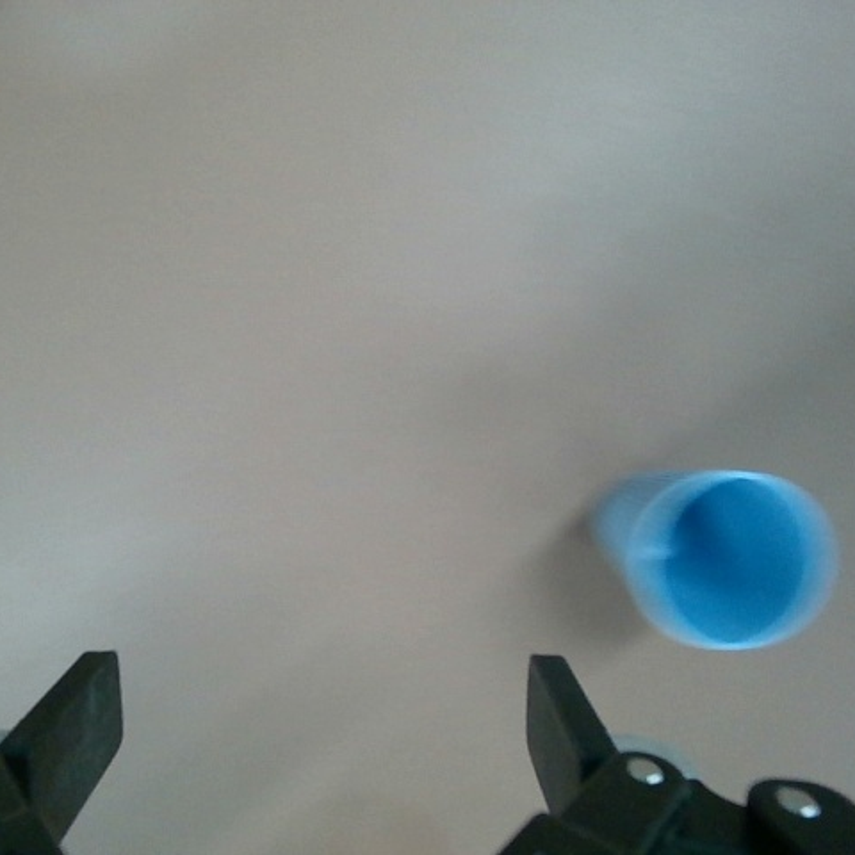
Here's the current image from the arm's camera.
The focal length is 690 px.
TCP advance needed to reach the cup (mm) = 194
the cup left or right of hand = right
